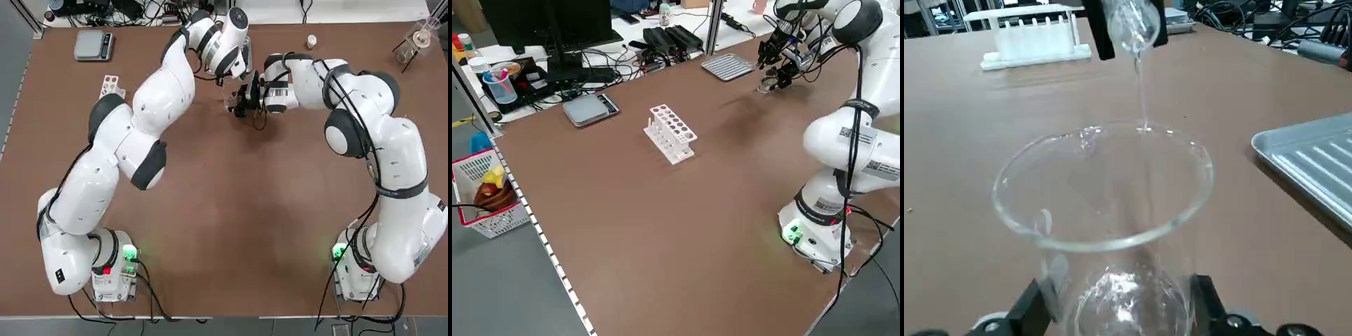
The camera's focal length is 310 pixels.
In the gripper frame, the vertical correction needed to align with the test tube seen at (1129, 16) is 0.134m up.
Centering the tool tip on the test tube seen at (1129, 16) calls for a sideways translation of 0.002m to the right.
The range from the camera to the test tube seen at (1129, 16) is 0.159m.
